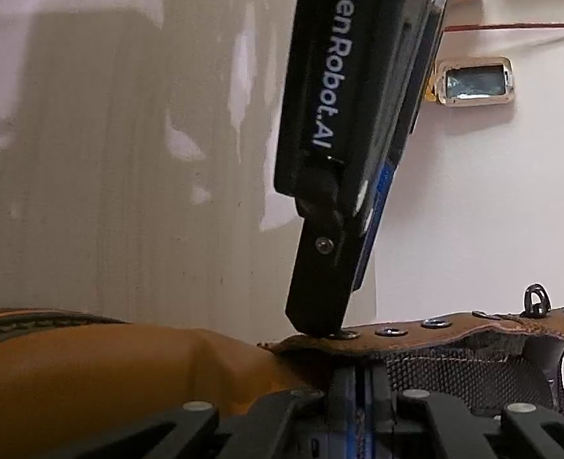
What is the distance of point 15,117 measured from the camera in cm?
15.2

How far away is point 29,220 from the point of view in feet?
0.512

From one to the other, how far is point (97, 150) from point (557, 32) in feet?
5.961

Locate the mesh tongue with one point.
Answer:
[452,366]

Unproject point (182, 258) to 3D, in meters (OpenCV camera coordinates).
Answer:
(-0.045, 0.013, 0.219)

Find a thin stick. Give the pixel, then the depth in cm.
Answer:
(523,25), 154.6 cm

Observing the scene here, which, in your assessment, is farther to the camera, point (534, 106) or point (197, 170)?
point (534, 106)

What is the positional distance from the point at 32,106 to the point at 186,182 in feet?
0.282

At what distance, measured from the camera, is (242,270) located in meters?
0.255

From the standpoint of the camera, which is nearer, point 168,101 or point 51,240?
point 51,240

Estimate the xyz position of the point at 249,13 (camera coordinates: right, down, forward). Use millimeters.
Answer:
(-23, -132, 279)

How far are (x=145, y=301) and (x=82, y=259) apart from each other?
0.114 ft

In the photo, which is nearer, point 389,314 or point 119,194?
point 119,194

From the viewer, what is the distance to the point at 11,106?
15.1cm

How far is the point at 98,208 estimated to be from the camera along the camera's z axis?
182 millimetres

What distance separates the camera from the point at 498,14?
64.16 inches

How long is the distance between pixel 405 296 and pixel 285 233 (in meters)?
1.334

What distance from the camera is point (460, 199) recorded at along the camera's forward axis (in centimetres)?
153.0

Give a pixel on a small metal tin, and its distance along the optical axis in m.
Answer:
(473,82), 1.594 m

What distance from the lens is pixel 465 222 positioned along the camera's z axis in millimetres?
1500
